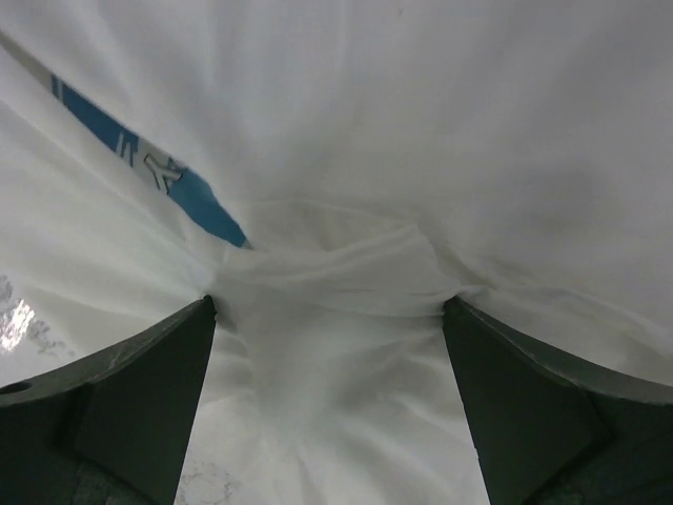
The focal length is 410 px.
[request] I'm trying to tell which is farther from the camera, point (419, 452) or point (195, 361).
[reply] The more distant is point (419, 452).
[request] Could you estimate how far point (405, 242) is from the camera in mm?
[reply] It's roughly 137 mm from the lens.
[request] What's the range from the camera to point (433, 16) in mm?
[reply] It's about 114 mm away.
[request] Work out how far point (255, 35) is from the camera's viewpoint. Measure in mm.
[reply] The camera is 116 mm from point (255, 35).
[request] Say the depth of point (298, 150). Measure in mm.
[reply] About 128 mm from the camera.
